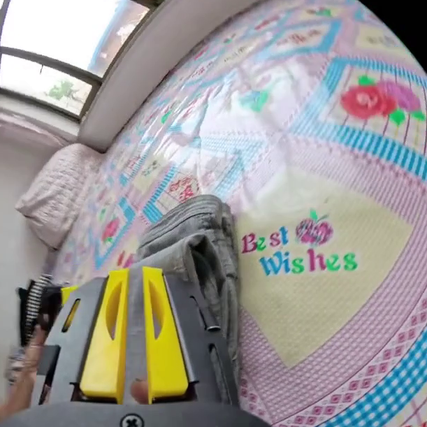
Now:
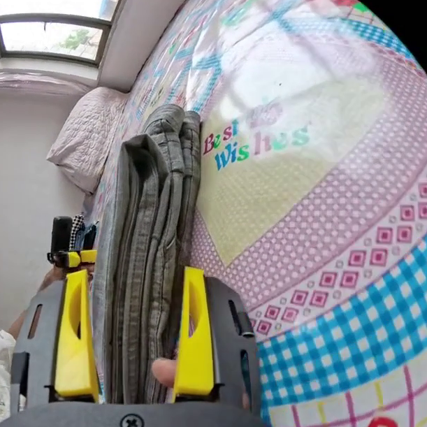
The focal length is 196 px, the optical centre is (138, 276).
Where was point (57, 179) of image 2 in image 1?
[23, 231]
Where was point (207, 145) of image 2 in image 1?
[247, 244]
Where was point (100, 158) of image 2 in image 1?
[70, 215]
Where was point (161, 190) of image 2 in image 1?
[220, 298]
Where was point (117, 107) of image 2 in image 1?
[91, 166]
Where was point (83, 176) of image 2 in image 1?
[50, 231]
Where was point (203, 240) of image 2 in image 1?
[257, 342]
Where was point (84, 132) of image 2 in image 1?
[57, 186]
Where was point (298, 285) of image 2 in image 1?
[353, 378]
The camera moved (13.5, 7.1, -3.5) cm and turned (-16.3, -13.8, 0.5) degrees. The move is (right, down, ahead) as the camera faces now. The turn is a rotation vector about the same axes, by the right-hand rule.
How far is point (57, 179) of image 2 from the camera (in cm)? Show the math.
In image 1: (23, 231)
Lens distortion: too large to triangulate
Estimated depth ≈ 235.4 cm
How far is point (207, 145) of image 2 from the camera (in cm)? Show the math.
In image 1: (247, 244)
Lens distortion: too large to triangulate
Estimated depth ≈ 24.8 cm
